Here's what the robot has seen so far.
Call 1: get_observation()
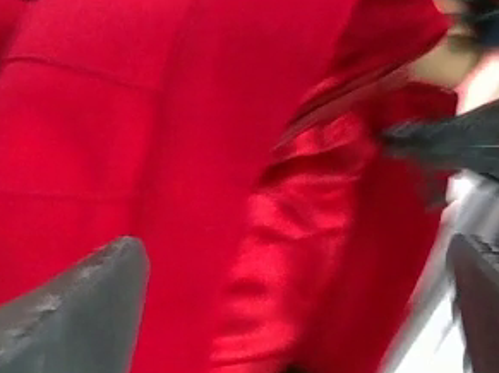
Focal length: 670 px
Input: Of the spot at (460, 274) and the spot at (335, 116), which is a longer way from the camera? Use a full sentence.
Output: Of the spot at (460, 274) and the spot at (335, 116), the one sitting further away is the spot at (335, 116).
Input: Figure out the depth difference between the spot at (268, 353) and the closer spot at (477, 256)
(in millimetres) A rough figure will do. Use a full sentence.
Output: Subtracting the depth of the spot at (477, 256) from that of the spot at (268, 353) gives 175 mm.
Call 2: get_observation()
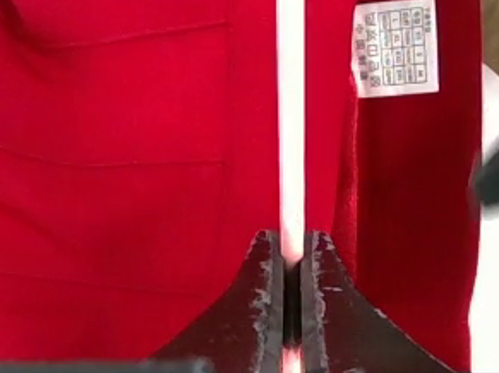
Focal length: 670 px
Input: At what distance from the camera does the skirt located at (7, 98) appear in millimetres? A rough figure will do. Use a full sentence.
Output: The skirt located at (7, 98) appears at a camera distance of 246 mm.
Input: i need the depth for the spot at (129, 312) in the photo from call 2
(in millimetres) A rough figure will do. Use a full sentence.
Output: The spot at (129, 312) in the photo from call 2 is at a depth of 251 mm.
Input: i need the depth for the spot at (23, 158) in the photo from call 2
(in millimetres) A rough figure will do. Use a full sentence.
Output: The spot at (23, 158) in the photo from call 2 appears at a camera distance of 240 mm.
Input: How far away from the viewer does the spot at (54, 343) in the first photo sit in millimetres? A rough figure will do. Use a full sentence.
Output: The distance between the lens and the spot at (54, 343) in the first photo is 102 mm.
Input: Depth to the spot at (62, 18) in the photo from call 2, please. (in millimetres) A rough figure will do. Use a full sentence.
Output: From the look of it, the spot at (62, 18) in the photo from call 2 is 243 mm from the camera.
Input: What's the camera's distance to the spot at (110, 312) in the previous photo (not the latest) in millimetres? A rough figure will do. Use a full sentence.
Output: The estimated depth of the spot at (110, 312) in the previous photo (not the latest) from the camera is 129 mm.
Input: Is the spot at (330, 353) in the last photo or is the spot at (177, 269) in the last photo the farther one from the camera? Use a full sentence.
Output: Of the two, the spot at (330, 353) in the last photo and the spot at (177, 269) in the last photo, the farther is the spot at (177, 269) in the last photo.
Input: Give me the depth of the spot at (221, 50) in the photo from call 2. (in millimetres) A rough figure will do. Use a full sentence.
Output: Relative to the camera, the spot at (221, 50) in the photo from call 2 sits at a depth of 241 mm.
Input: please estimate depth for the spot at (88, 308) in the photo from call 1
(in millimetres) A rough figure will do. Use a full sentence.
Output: From the lens, the spot at (88, 308) in the photo from call 1 is about 117 mm away.
